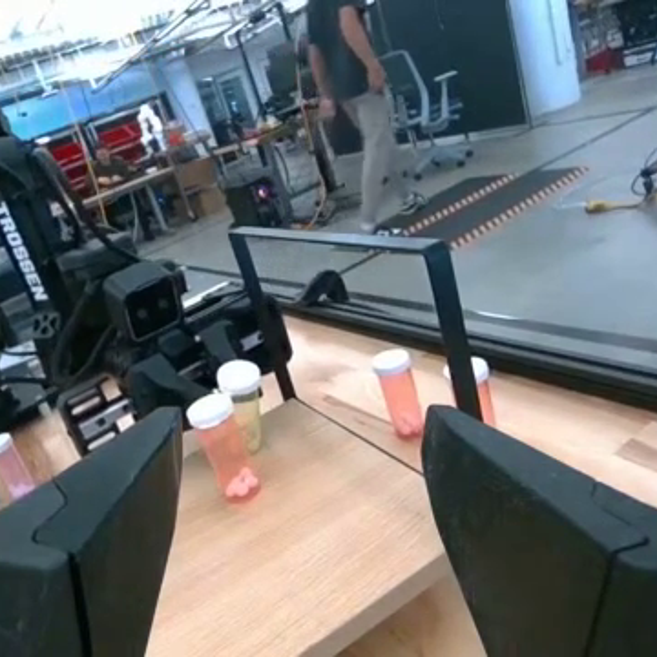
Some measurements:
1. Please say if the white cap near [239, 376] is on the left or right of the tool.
With the gripper as reference, the white cap near [239, 376] sits to the left.
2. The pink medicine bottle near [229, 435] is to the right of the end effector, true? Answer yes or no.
no
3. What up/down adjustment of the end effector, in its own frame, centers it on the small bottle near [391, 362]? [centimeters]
The gripper's vertical error to the small bottle near [391, 362], expressed in its own frame, is 9.7 cm down.
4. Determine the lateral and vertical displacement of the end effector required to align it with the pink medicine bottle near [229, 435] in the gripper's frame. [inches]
The in-plane displacement from the gripper axis to the pink medicine bottle near [229, 435] amounts to 0.9 in left and 5.2 in down.
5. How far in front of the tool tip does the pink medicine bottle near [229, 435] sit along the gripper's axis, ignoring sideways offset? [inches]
Along the tool axis, the pink medicine bottle near [229, 435] sits beyond the tool tip by 8.8 in.
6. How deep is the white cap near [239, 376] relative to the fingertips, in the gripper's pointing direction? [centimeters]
Ignoring sideways offset, the white cap near [239, 376] is ahead of the fingertips along the approach axis by 27.5 cm.
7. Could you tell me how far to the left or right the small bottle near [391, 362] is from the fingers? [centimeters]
The lateral shift required before the jaws line up with the small bottle near [391, 362] is 8.1 cm right.
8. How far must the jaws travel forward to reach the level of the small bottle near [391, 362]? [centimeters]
Ignoring sideways offset, the small bottle near [391, 362] is ahead of the fingertips along the approach axis by 25.4 cm.
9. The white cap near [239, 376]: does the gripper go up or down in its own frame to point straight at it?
For pointing at the white cap near [239, 376], the required vertical shift in the end effector's frame is down.
